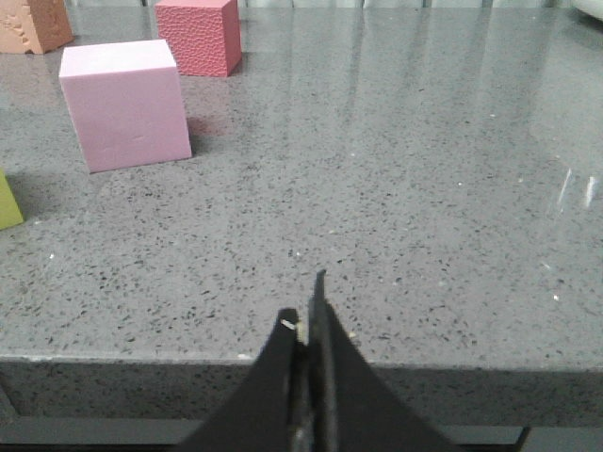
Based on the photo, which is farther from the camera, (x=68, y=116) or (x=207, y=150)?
(x=68, y=116)

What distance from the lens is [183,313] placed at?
7.52 inches

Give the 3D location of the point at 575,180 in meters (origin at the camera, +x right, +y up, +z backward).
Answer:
(0.165, 0.021, -0.279)

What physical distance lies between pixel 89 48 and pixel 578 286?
0.301 m

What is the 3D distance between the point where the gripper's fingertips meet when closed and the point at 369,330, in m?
0.072

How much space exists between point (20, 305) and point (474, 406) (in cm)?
18.7

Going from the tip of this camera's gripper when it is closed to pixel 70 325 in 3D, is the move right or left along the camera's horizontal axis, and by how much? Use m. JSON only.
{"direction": "left", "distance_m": 0.094}

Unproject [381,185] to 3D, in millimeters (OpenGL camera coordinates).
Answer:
(49, 18, -274)

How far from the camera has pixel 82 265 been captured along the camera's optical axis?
0.707 ft

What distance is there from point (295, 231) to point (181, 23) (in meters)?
0.267

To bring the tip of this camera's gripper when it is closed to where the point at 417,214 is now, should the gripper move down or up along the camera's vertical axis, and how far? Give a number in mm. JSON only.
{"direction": "up", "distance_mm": 32}

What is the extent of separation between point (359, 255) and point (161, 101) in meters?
0.150

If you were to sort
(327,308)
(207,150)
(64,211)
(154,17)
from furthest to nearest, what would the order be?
(154,17) → (207,150) → (64,211) → (327,308)

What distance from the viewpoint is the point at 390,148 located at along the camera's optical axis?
31.5 cm

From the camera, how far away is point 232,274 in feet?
0.689

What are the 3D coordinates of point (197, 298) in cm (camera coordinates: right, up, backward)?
(-4.3, -3.6, -19.8)

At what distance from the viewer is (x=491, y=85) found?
415 millimetres

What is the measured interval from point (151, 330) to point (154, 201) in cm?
9.6

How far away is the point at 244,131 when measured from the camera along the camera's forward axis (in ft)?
1.102

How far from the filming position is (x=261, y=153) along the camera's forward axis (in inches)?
12.13

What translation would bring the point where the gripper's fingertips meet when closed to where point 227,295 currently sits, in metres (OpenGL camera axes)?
(-0.033, -0.002, -0.083)

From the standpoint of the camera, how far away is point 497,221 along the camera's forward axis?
0.798ft

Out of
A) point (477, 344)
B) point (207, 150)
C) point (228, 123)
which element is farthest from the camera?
point (228, 123)

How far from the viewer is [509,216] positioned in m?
0.248

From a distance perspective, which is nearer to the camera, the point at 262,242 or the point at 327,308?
the point at 327,308

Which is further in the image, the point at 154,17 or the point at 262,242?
the point at 154,17

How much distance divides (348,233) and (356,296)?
0.045 meters
